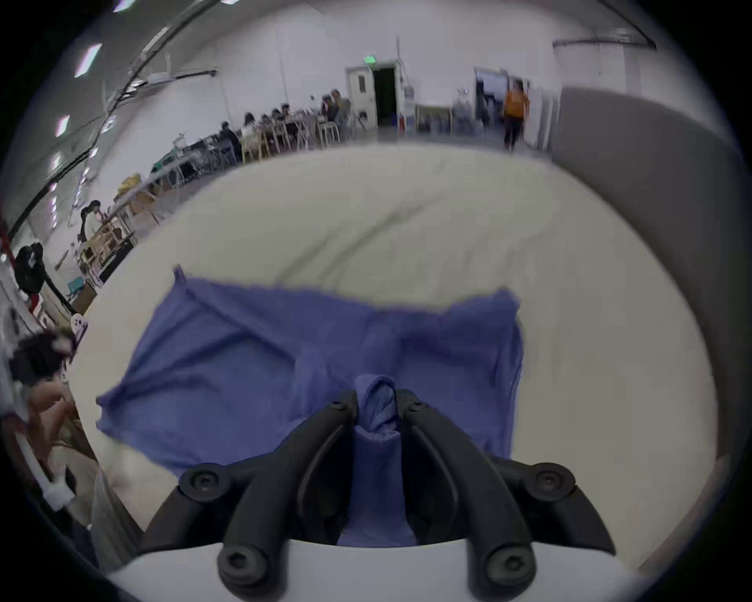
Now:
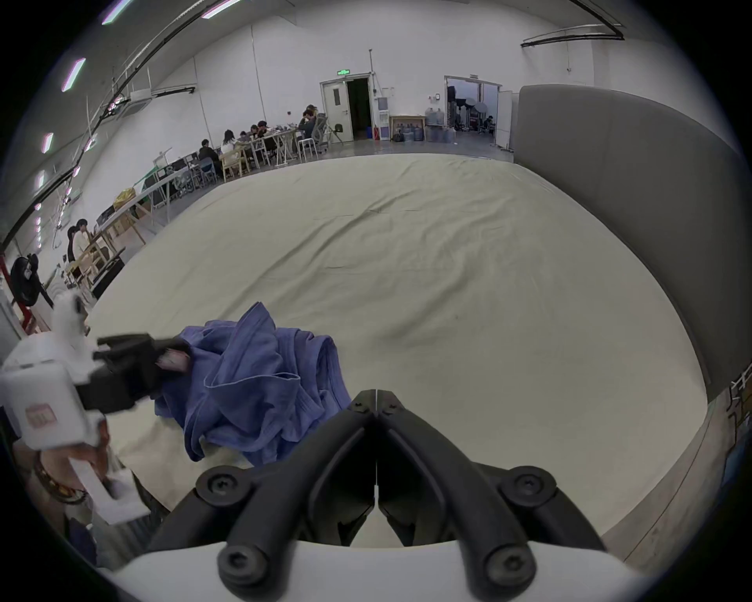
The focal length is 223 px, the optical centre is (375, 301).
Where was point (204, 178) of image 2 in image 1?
[223, 160]
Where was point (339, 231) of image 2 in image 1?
[359, 240]
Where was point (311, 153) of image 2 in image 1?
[333, 139]
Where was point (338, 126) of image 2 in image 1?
[363, 113]
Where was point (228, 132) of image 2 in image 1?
[249, 115]
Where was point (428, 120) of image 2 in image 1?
[455, 111]
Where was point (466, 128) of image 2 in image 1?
[493, 122]
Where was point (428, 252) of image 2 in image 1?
[474, 283]
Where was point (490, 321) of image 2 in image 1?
[545, 394]
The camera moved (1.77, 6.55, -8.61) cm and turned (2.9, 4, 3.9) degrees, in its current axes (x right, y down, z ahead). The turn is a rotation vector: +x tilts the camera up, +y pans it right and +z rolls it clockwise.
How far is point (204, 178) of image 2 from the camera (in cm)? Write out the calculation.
In image 1: (223, 160)
Lens distortion: too large to triangulate
Estimated depth ≈ 418.6 cm
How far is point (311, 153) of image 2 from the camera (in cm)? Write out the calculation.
In image 1: (333, 139)
Lens distortion: too large to triangulate
Estimated depth ≈ 434.5 cm
